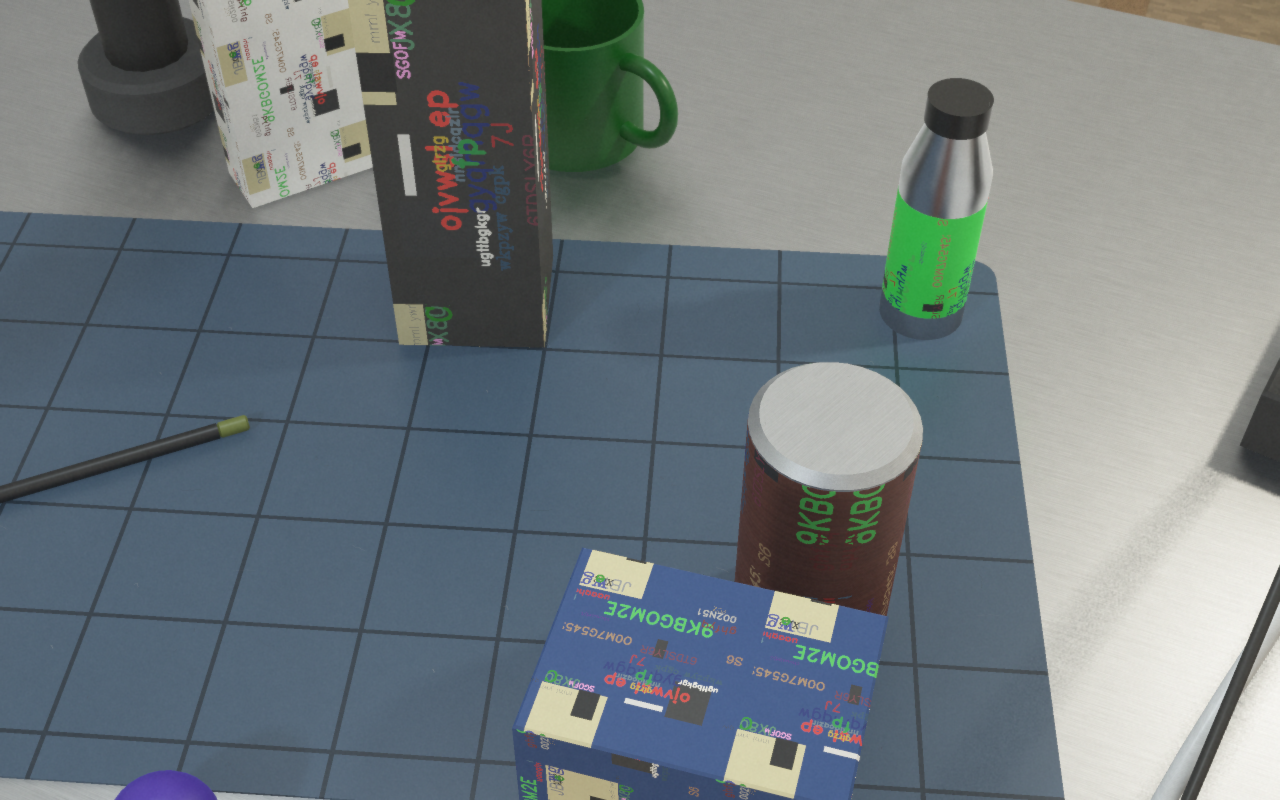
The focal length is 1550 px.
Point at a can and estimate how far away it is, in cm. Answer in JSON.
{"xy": [827, 485], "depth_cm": 56.4}
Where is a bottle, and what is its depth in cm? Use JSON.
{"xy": [939, 213], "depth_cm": 72.9}
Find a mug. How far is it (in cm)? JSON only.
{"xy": [599, 84], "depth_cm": 84.4}
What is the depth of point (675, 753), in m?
0.426
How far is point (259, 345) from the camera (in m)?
0.783
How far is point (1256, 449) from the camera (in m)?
0.734
